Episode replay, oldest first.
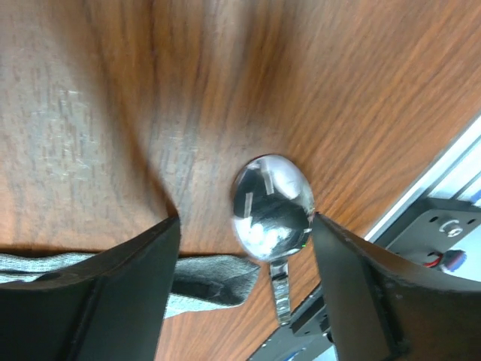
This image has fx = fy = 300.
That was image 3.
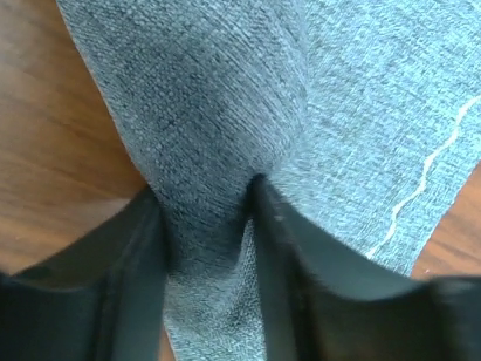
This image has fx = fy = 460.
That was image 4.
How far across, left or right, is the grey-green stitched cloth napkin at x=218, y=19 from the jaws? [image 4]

Right: 0.2 centimeters.

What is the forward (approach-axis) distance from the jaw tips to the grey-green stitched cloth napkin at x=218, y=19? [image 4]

0.7 centimeters.

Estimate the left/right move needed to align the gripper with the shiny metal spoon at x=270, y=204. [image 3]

Right: 1.3 centimeters.

